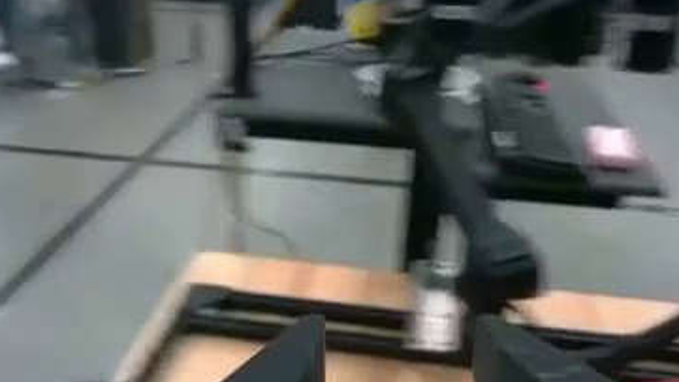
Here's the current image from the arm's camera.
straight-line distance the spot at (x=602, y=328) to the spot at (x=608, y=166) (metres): 0.361
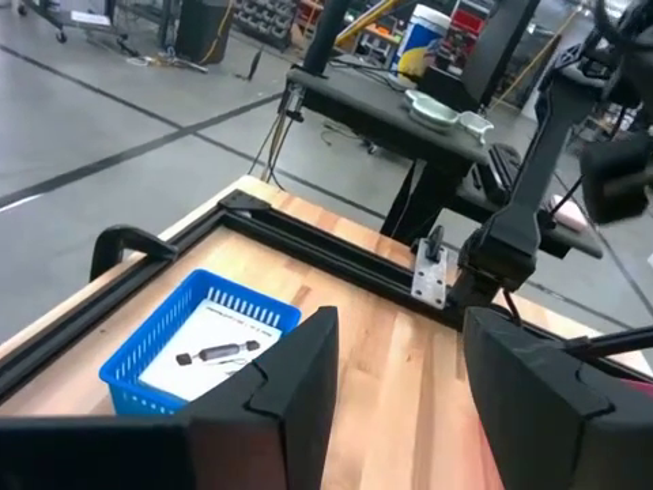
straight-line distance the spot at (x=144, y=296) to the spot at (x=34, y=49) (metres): 3.801
